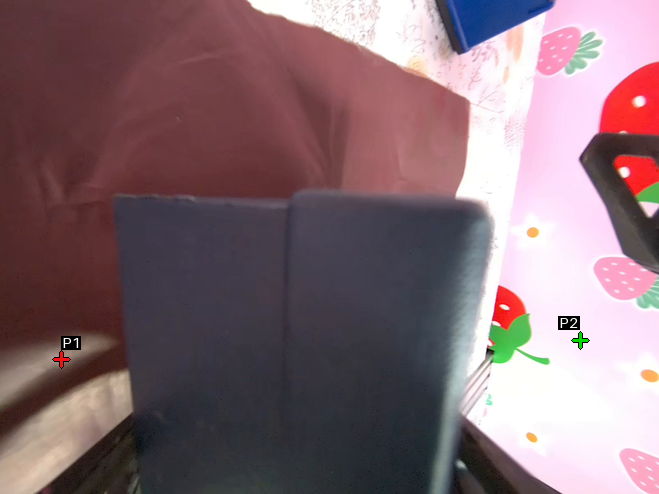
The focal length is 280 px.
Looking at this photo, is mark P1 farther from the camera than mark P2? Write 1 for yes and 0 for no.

0

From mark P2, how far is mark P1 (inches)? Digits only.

27.9

